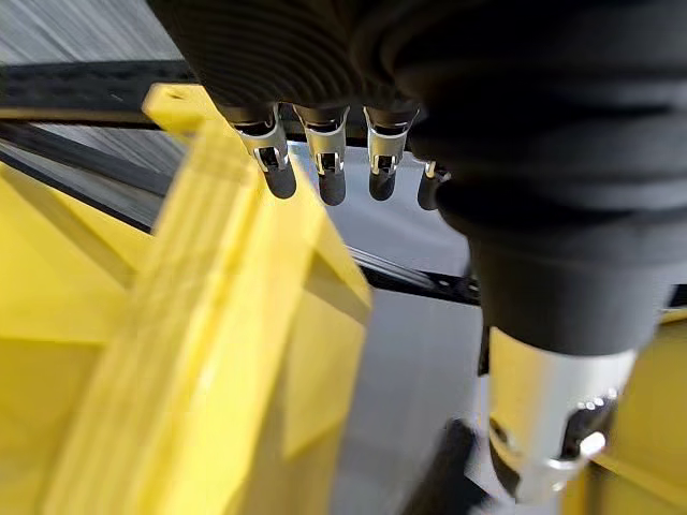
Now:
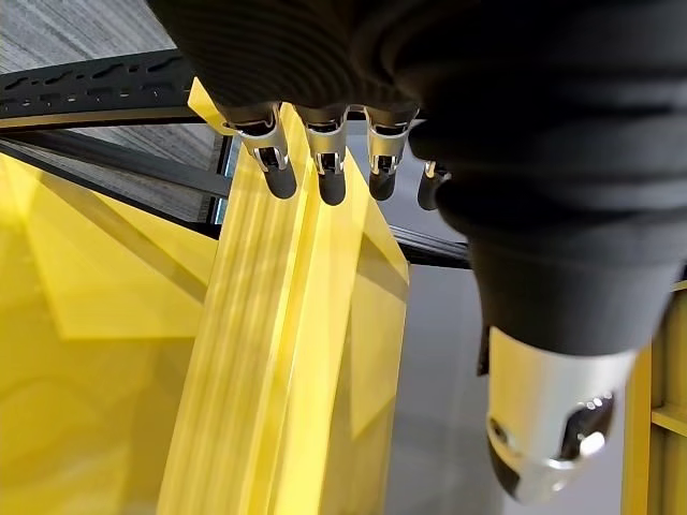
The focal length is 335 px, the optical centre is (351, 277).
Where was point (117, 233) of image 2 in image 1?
[72, 232]
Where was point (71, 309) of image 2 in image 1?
[9, 305]
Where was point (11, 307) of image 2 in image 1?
out of view
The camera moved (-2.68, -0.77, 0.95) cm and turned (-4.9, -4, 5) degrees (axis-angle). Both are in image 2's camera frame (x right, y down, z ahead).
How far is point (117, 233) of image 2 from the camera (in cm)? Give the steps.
In image 1: (72, 232)
Lens distortion: small
Without the rotation = (72, 232) rotated by (4.9, 4, -5) degrees = (103, 228)
Parallax in x = 103 − 117 = -14 px
Pixels from centre = 103 − 351 = -248 px
Depth = (focal length × move right − pixels from centre × move ahead) ÷ parallax = (335 × (-2.68) − (-248) × 0.95) ÷ (-14) = (-897.8 − (-235.6)) ÷ (-14) = -662.2 ÷ (-14) = 47.3 cm
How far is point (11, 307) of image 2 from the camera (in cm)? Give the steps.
In image 1: out of view, so can't triangulate
Depth ≈ 35.8 cm
